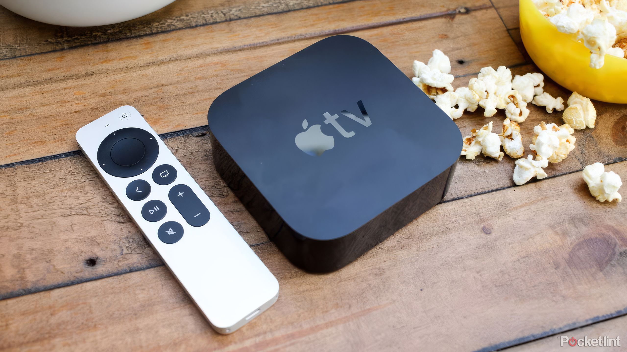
> Distance between the clickpad ring at pixel column 127, row 152 and the white remote at pixel column 179, row 220 please
Straight line: 1.8 inches.
> Say the depth of the white remote at pixel column 179, row 220.
11.2 inches, roughly.
> So how far away from us is the clickpad ring in this picture?
Its depth is about 11.8 inches.
> From the viewpoint of this shot, is the apple logo under 20 inches away? (Y/N)
Y
> Checking: how far is the dark gray remote button at pixel column 188, row 205 from my camera right now?
Close to 11.3 inches.
> From where this photo was taken, how far away is the apple tv box at pixel column 331, row 149?
Somewhere near 11.2 inches.
> depth check: the surface at column 482, row 101 beyond the surface at column 486, row 300? (Y/N)
Y
> Need depth of the surface at column 26, row 163 from the camera.
Approximately 12.0 inches.
